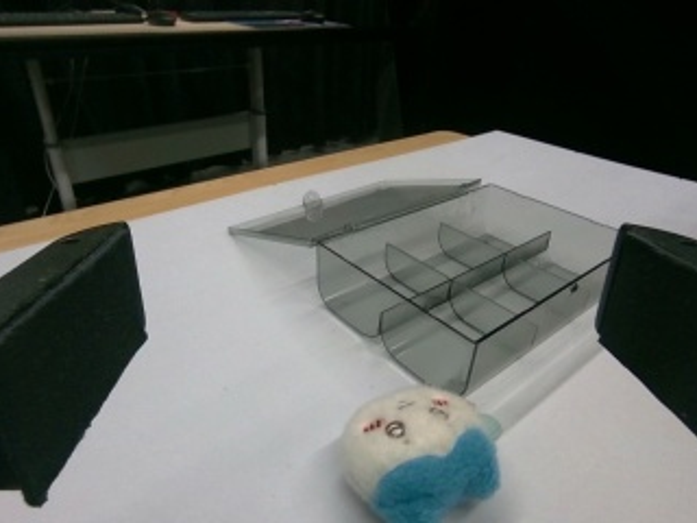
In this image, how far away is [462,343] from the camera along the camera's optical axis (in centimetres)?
22.4

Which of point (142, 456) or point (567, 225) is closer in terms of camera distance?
point (142, 456)

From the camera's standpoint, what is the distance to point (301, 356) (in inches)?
10.82

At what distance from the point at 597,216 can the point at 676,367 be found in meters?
0.435

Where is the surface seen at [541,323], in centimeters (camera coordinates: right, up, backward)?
(10.8, -3.5, -26.7)

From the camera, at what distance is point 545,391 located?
0.257m

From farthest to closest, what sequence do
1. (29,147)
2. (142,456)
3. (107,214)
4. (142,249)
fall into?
(29,147), (107,214), (142,249), (142,456)

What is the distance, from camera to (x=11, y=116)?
146.2cm

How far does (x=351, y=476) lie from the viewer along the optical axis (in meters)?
0.186

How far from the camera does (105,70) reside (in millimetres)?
1861

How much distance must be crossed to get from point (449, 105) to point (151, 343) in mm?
1208

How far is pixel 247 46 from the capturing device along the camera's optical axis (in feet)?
4.054

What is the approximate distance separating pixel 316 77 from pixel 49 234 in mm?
2529

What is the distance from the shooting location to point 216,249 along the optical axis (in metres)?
0.381

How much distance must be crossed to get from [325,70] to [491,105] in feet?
5.904

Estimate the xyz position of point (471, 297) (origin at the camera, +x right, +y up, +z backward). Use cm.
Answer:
(8.1, -2.4, -31.4)

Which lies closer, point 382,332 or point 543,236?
point 382,332
